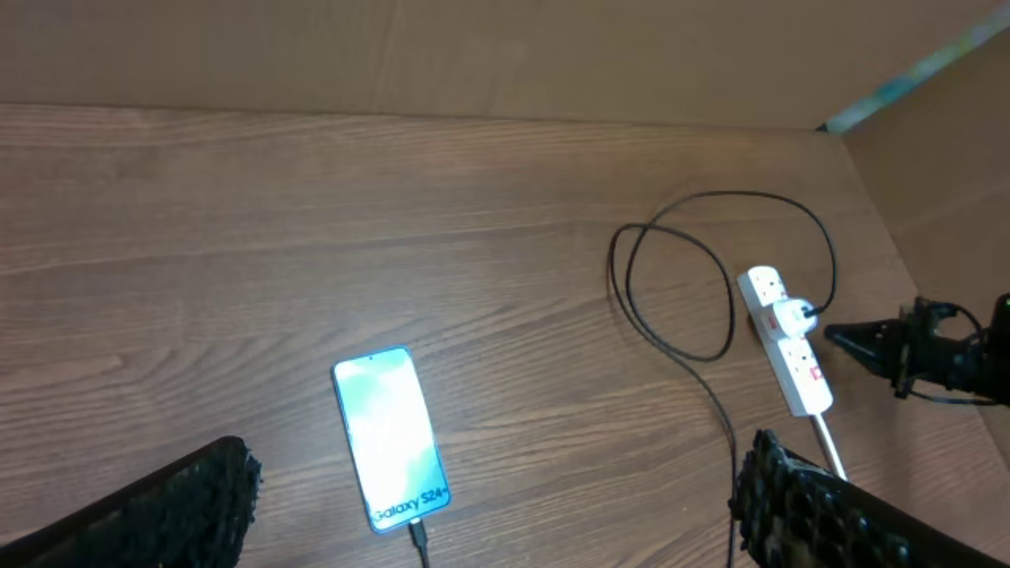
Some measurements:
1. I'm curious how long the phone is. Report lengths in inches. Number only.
6
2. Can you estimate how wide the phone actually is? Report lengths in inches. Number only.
3
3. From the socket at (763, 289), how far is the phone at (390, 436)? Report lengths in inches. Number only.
21
